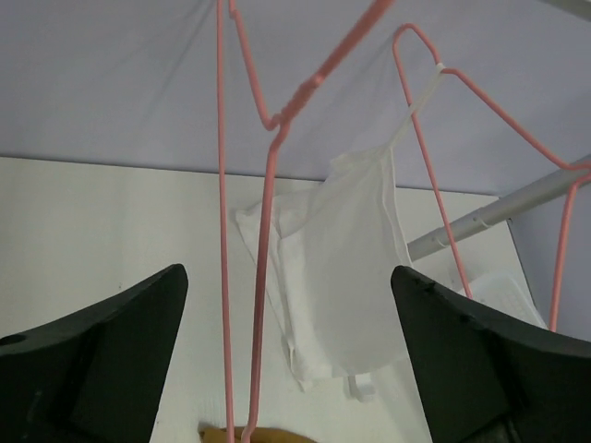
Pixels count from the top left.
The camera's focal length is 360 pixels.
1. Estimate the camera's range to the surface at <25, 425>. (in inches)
I'd say 2.5 in.
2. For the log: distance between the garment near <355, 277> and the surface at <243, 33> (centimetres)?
31.2 cm or so.
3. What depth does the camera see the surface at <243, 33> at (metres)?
The surface at <243, 33> sits about 0.349 m away.
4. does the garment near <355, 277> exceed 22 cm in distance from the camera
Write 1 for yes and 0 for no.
1
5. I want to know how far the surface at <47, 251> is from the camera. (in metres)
Roughly 0.470 m from the viewpoint.
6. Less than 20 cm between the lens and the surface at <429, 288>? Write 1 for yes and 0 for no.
1
